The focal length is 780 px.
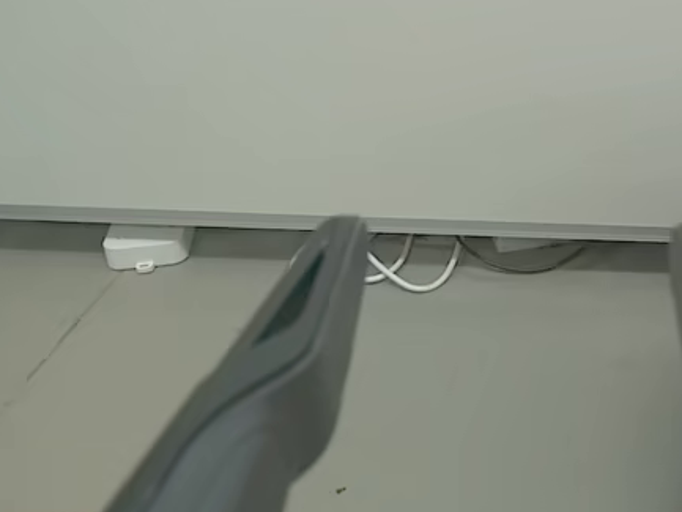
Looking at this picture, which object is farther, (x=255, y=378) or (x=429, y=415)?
(x=429, y=415)

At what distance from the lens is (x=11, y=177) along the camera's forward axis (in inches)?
37.75

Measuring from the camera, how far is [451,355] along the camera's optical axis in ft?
2.595

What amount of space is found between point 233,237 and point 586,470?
53.8cm

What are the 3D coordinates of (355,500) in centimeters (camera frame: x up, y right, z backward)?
(-20.3, 1.3, -67.3)

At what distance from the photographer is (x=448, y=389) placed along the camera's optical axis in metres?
0.753

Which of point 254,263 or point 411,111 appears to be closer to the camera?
point 411,111

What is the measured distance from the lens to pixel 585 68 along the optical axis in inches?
27.47

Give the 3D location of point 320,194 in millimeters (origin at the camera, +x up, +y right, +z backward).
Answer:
(68, -21, -866)

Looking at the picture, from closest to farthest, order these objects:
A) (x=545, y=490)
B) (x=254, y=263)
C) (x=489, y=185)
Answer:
(x=545, y=490)
(x=489, y=185)
(x=254, y=263)

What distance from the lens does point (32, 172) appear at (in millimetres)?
948

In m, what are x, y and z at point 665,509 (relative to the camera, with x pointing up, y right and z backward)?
(-0.211, 0.263, -0.607)

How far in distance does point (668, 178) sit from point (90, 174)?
62.9 cm

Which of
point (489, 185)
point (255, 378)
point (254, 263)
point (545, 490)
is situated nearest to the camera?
point (255, 378)

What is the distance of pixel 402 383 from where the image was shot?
770 millimetres

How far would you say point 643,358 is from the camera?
0.744 meters

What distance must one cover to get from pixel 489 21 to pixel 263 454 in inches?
26.64

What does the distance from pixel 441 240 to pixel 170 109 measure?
1.105 ft

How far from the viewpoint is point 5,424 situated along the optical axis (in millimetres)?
808

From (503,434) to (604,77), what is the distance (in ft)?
1.141

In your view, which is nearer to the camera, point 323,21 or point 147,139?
point 323,21

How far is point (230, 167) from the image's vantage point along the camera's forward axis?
34.44 inches

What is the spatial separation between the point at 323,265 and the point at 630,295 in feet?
2.593
